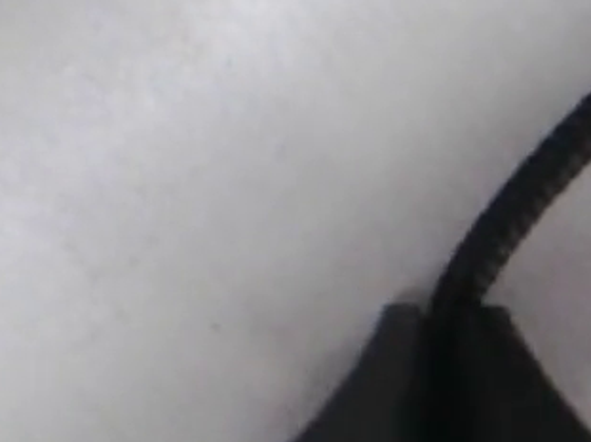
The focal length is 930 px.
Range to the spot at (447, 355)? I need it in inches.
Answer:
4.4 inches
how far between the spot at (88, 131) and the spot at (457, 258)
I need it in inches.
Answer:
2.1 inches
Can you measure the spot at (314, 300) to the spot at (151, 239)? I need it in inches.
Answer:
0.9 inches
